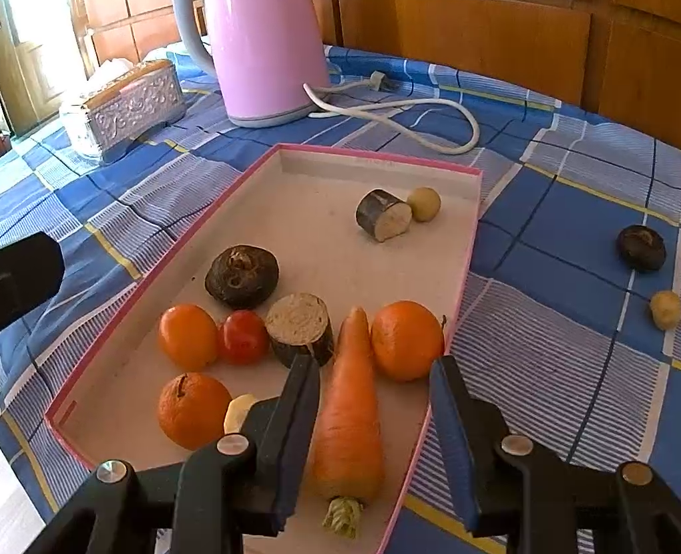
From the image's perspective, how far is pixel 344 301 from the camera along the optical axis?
0.850ft

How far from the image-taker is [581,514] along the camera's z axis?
6.0cm

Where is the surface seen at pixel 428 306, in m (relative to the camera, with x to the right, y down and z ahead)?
(0.054, 0.018, 0.248)

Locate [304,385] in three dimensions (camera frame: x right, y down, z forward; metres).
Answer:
(-0.010, 0.029, 0.106)

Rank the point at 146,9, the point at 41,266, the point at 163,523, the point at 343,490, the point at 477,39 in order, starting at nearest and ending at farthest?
the point at 163,523
the point at 41,266
the point at 343,490
the point at 477,39
the point at 146,9

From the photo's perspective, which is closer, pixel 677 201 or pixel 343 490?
pixel 343 490

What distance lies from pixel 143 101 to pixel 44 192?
0.199m

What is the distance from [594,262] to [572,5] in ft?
1.050

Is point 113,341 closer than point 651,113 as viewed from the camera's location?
Yes

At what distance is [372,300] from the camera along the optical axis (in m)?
0.257

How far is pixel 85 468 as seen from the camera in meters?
0.191

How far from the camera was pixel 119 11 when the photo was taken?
0.895m

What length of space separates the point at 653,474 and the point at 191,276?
0.290 meters

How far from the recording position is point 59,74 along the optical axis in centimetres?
260.6

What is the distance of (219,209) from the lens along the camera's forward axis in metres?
0.309

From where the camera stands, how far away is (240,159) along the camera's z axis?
1.391ft

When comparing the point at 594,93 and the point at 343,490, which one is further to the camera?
the point at 594,93

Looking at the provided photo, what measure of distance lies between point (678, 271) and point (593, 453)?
18.5cm

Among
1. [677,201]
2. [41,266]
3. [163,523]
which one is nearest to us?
[163,523]

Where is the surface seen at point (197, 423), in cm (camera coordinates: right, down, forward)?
(-6.7, 6.8, 17.4)

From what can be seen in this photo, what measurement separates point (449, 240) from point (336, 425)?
168 millimetres

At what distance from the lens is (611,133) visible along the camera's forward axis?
37.7 cm

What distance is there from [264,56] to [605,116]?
0.421 meters
